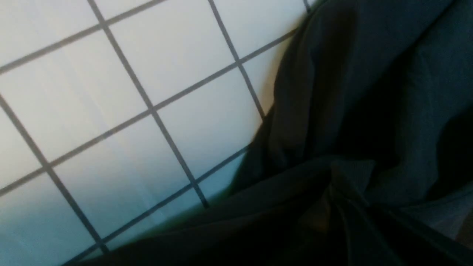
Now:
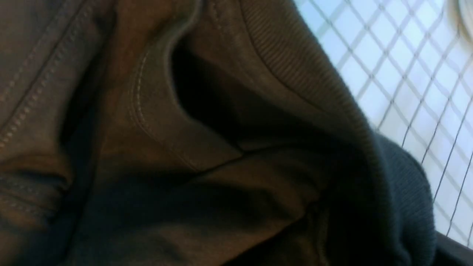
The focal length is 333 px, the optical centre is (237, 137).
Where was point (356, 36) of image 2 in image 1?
out of view
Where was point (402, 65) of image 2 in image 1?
out of view
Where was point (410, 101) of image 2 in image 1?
out of view
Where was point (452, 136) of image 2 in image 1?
out of view
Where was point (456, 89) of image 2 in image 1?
out of view
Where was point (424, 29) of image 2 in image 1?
out of view
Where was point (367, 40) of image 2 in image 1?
out of view
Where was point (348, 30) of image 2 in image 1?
out of view
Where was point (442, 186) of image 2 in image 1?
out of view
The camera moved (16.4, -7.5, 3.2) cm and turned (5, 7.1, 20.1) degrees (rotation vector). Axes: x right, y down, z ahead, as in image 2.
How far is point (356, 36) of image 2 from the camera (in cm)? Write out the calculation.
Match in image 1: out of view, so can't triangulate
Depth by eye ≈ 34.6 cm
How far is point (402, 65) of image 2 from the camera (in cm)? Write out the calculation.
Match in image 1: out of view, so can't triangulate
Depth by eye ≈ 37.8 cm
